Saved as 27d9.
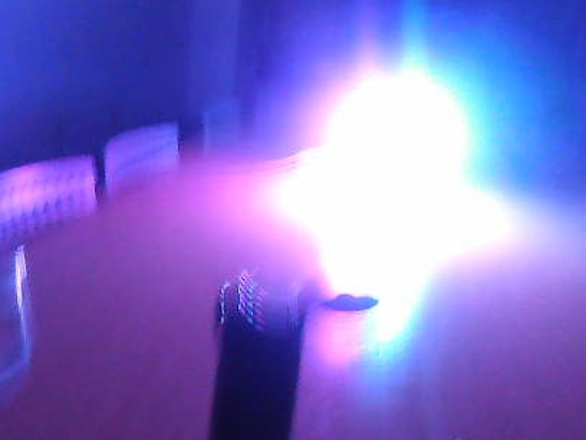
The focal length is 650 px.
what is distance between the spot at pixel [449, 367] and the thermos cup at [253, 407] ~41.7 cm.
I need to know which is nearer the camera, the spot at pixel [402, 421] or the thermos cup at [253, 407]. The thermos cup at [253, 407].
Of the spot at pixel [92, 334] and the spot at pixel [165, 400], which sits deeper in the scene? The spot at pixel [92, 334].
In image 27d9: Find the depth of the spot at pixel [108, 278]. ~98.5 cm.
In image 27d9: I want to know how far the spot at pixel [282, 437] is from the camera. ~52.5 cm.
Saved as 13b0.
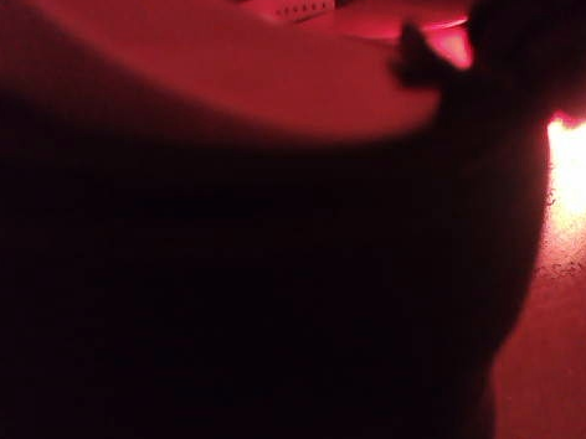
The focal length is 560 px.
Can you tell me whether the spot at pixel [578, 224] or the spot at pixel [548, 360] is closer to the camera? The spot at pixel [548, 360].
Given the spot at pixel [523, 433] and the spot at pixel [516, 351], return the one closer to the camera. The spot at pixel [523, 433].
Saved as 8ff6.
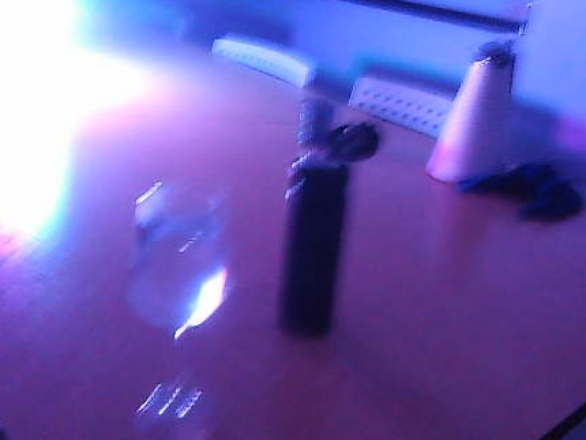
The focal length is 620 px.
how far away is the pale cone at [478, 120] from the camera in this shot ~108.9 cm.
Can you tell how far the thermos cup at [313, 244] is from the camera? ~65.1 cm.
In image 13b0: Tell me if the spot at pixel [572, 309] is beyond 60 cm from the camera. No.
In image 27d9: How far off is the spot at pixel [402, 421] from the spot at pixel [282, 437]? ~23.5 cm.
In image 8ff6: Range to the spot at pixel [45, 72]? ~165.3 cm.
